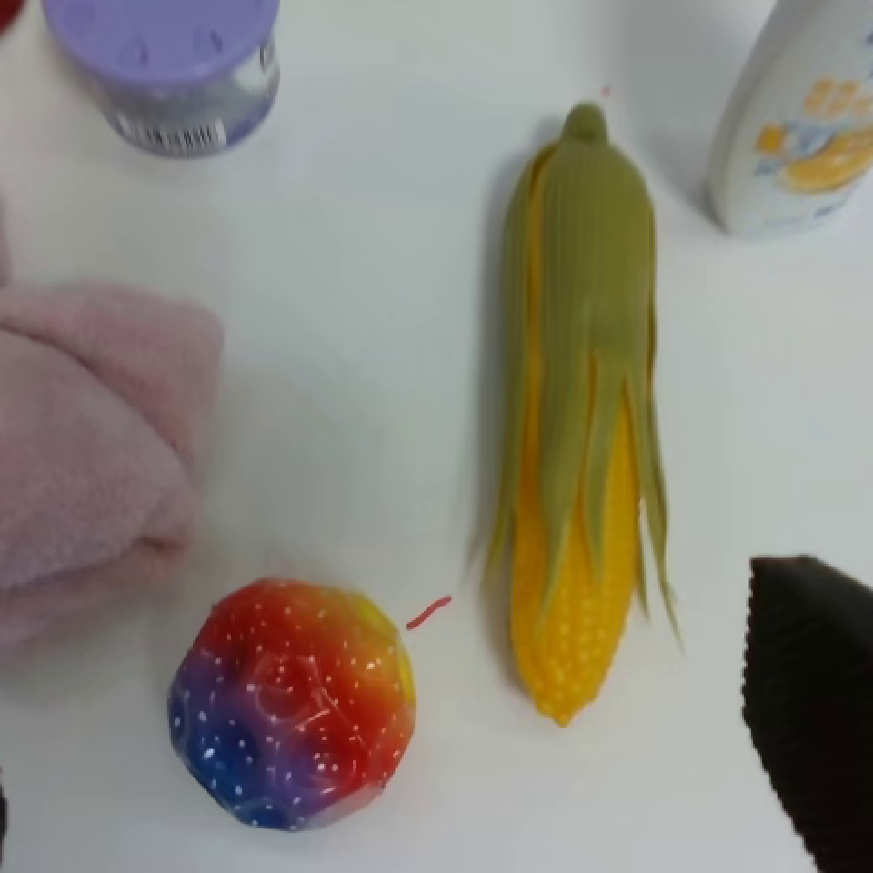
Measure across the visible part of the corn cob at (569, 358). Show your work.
True size ≈ 16.9 cm
Opposite edges: (559, 142), (587, 703)
Size in pixels = √((587 − 559)² + (703 − 142)²) = 562 px
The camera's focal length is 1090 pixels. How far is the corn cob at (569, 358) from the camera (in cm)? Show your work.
Depth = focal length × true size / size in pixels = 1090 × 16.9 / 562 = 32.8 cm
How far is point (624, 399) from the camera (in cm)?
31.1
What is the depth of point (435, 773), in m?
0.31
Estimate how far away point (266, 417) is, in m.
0.35
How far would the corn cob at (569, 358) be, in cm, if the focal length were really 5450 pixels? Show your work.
Depth = focal length × true size / size in pixels = 5450 × 16.9 / 562 = 163.9 cm
